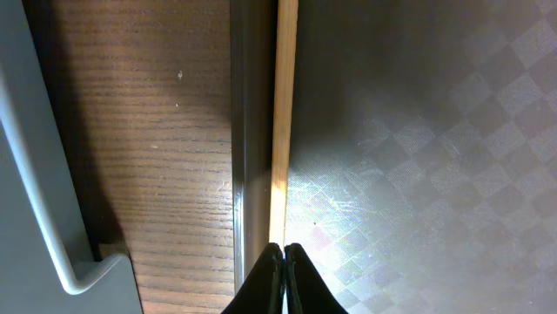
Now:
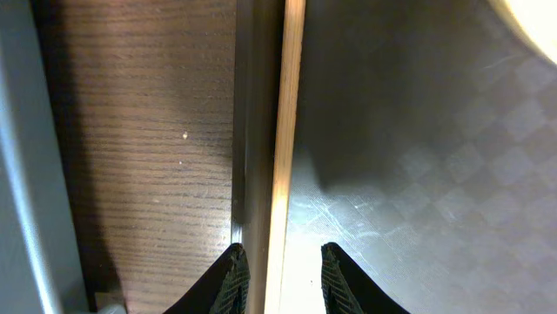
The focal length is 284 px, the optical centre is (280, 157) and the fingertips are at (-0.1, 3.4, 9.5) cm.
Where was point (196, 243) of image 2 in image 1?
[197, 190]
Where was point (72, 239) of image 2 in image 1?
[71, 191]
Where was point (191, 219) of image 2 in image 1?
[190, 164]
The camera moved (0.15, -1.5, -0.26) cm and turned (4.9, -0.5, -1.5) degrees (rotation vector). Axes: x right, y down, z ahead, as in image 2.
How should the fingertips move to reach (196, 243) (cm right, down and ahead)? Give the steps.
Same point in image 1: (197, 190)
Lens distortion: small
Corrected for the turn = (197, 190) rotated by (-4.9, 0.5, 1.5) degrees = (197, 213)
Parallax in y = 213 − 243 = -30 px
Pixels from centre = 213 − 157 = 56 px
Depth = (focal length × move down − pixels from centre × move ahead) / parallax = (284 × (-1.5) − 56 × (-0.26)) / (-30) = (-426 − (-14.56)) / (-30) = -411.44 / (-30) = 13.7 cm
Right of the camera = (x − centre x) × depth / focal length = (196 − 280) × 13.7 / 284 = -4.1 cm
Down from the camera = (y − centre y) × depth / focal length = (243 − 157) × 13.7 / 284 = 4.1 cm
Offset = (right, down, depth) − fingertips = (-4.1, 4.1, 13.7) − (-0.1, 3.4, 9.5) = (-4.0, 0.7, 4.2) cm
Would the fingertips close on that exact spot? no
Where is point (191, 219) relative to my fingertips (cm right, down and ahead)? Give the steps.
Same point in image 1: (190, 164)
Lens distortion: small
Corrected for the turn = (190, 164) rotated by (-4.9, 0.5, 1.5) degrees = (192, 186)
Parallax in y = 186 − 219 = -33 px
Pixels from centre = 186 − 157 = 29 px
Depth = (focal length × move down − pixels from centre × move ahead) / parallax = (284 × (-1.5) − 29 × (-0.26)) / (-33) = (-426 − (-7.54)) / (-33) = -418.46 / (-33) = 12.7 cm
Right of the camera = (x − centre x) × depth / focal length = (191 − 280) × 12.7 / 284 = -4.0 cm
Down from the camera = (y − centre y) × depth / focal length = (219 − 157) × 12.7 / 284 = 2.8 cm
Offset = (right, down, depth) − fingertips = (-4.0, 2.8, 12.7) − (-0.1, 3.4, 9.5) = (-3.9, -0.6, 3.2) cm
Would the fingertips close on that exact spot? no
